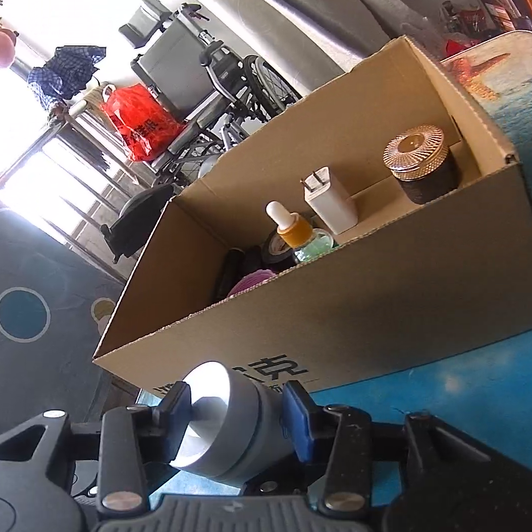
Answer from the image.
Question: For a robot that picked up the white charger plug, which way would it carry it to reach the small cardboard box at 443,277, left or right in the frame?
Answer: right

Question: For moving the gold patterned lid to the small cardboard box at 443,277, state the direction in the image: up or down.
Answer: down

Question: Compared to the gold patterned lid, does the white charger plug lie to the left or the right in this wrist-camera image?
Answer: left

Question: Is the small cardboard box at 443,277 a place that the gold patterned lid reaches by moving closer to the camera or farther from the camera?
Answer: closer

